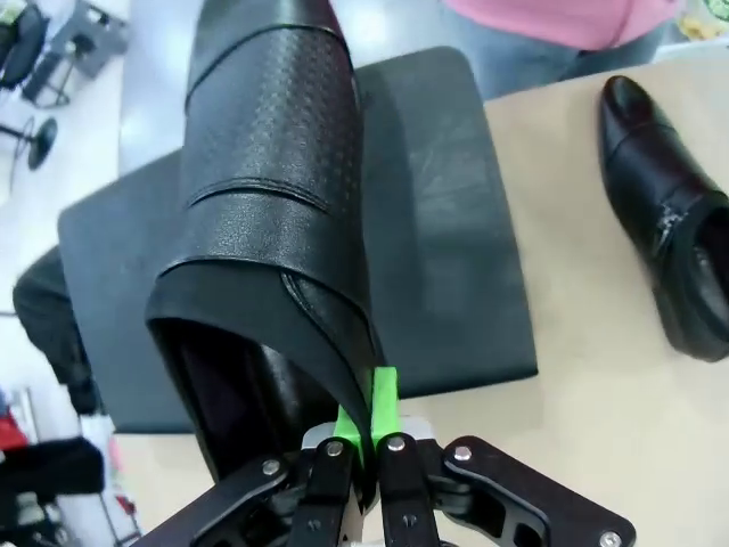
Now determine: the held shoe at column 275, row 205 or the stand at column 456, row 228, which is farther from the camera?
The stand is the farther one.
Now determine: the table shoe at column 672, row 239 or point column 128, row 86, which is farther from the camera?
Point column 128, row 86 is the farther one.
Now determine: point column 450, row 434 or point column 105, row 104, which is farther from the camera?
Point column 105, row 104 is the farther one.
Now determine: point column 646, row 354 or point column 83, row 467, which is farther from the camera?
Point column 83, row 467 is the farther one.
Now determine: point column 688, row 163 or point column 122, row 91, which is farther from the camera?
Point column 122, row 91 is the farther one.
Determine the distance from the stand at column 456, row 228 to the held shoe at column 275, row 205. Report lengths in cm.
Roughly 19.3 cm.
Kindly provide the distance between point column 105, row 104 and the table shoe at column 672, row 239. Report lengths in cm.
About 248.1 cm.
